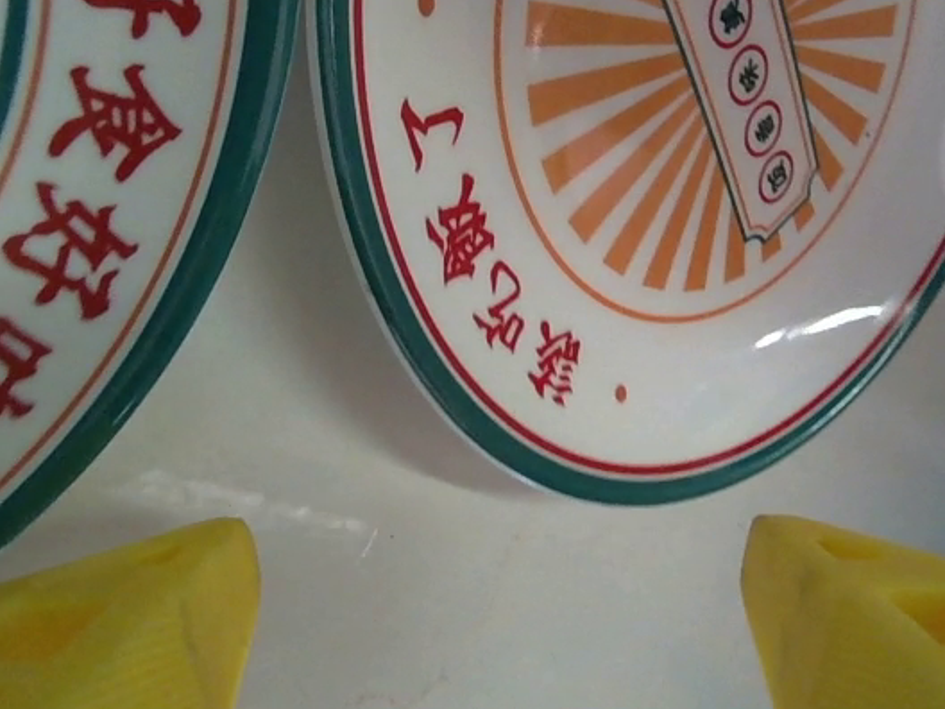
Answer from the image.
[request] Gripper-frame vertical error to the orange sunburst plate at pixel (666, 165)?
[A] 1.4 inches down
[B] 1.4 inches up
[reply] B
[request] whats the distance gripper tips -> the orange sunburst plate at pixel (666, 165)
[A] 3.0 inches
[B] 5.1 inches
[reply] A
